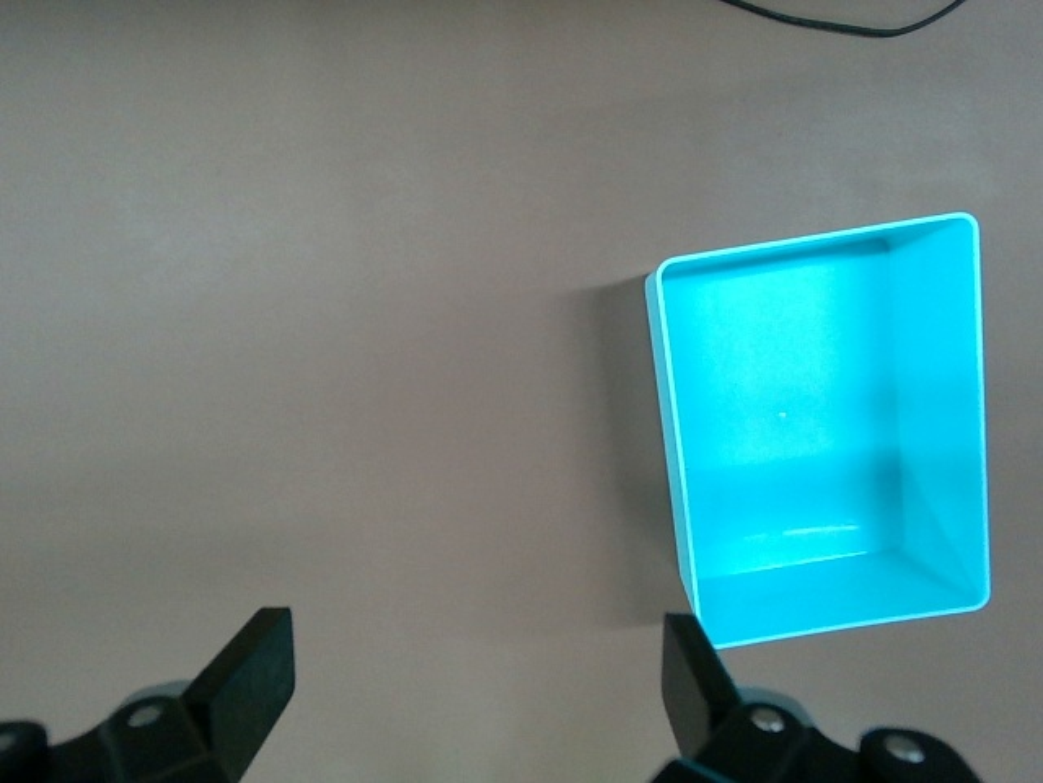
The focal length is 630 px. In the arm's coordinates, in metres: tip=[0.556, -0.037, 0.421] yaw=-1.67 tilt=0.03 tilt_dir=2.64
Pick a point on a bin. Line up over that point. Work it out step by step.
Bin: pixel (685, 506)
Spot straight below the gripper: (515, 391)
Offset right in the image ≈ 0.138 m
Offset up in the image ≈ -0.084 m
Image right, in the arm's axes = (cos(yaw), sin(yaw)) = (cos(-1.67), sin(-1.67)) = (-0.099, -0.995)
Image up, in the arm's axes = (-sin(yaw), cos(yaw)) = (0.995, -0.099)
Move = offset right * image right + offset up * image up = 0.138 * (-0.099, -0.995) + (-0.084) * (0.995, -0.099) = (-0.097, -0.129) m
Goal = tip + move = (0.556, -0.037) + (-0.097, -0.129) = (0.459, -0.166) m
Distance to move = sqrt((-0.097)^2 + (-0.129)^2) = 0.161 m
Lined up already (within 0.02 m)? 0.161 >= 0.02, so no
